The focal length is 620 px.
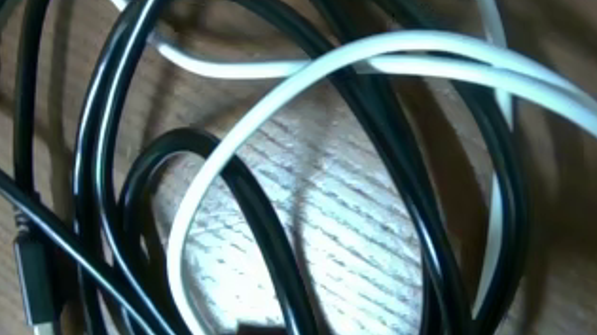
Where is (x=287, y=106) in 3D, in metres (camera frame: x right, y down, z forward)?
(-0.002, -0.012, 0.129)

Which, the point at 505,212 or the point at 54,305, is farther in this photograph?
the point at 54,305

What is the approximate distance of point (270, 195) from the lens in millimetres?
133

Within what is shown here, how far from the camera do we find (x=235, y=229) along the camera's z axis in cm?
13.7

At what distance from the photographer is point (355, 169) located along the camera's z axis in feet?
0.41

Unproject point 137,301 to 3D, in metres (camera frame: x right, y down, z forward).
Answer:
(-0.037, 0.031, 0.139)

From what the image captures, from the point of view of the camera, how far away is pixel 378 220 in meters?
0.12

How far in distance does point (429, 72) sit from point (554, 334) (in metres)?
0.06

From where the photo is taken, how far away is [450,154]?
4.64 inches

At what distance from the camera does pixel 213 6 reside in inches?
5.21

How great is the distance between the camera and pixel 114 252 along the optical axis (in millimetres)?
140

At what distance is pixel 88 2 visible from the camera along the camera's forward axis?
0.14 metres

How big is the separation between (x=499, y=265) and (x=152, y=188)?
3.09 inches

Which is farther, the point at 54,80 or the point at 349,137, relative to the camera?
the point at 54,80

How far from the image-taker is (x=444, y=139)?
0.12m

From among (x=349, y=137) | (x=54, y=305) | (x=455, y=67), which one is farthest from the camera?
(x=54, y=305)

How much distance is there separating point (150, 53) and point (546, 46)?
0.269ft

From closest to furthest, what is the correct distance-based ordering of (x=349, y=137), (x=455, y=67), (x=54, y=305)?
(x=455, y=67) → (x=349, y=137) → (x=54, y=305)

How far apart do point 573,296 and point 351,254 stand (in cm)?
4.4

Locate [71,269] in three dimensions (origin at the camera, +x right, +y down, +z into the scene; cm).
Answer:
(-5.5, 2.5, 15.1)

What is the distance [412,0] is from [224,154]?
44 millimetres

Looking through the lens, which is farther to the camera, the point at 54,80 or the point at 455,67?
the point at 54,80
